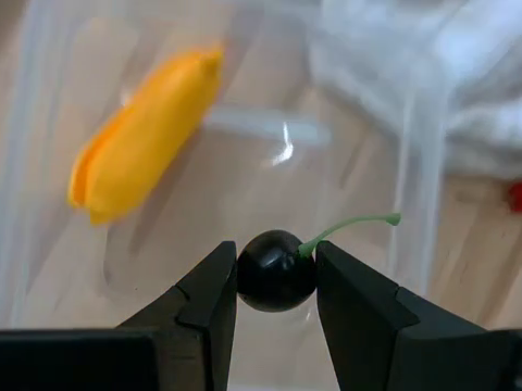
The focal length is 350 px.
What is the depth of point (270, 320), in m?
0.206
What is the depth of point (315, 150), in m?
0.212
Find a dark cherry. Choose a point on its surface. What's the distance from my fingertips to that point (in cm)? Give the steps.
Where the fingertips would meet: pixel (281, 260), depth ≈ 11.0 cm
Dark cherry: pixel (275, 270), depth ≈ 9.9 cm
Forward = object depth - fingertip depth = 9.9 - 11.0 = -1.1 cm
Right of the fingertips ≈ -0.3 cm
Down from the fingertips ≈ 0.1 cm
Straight-line distance = sqrt(forward^2 + right^2 + down^2) = sqrt((-1.1)^2 + (-0.3)^2 + 0.1^2) = 1.1 cm
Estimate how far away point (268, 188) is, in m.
0.207
